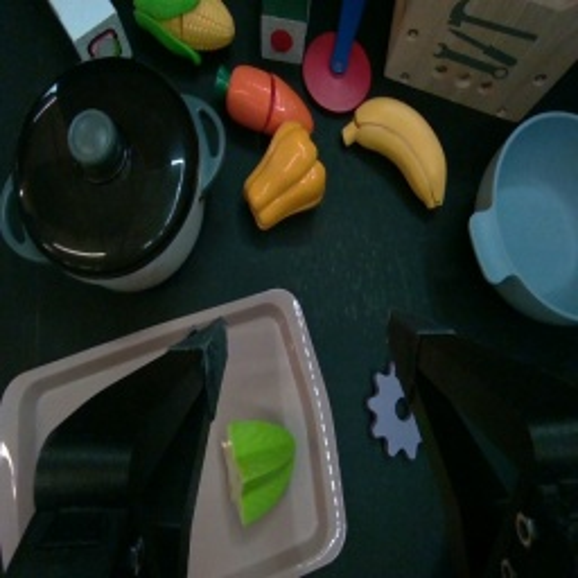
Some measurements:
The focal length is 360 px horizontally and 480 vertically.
Measured from the camera, the surface at (506, 328) is 0.304 m away.
Along the camera's viewing axis, the surface at (240, 434) is 0.228 m out.
The surface at (254, 486) sits 0.224 m from the camera.
Between the surface at (393, 226) and the surface at (190, 204), the lens is nearest to the surface at (190, 204).
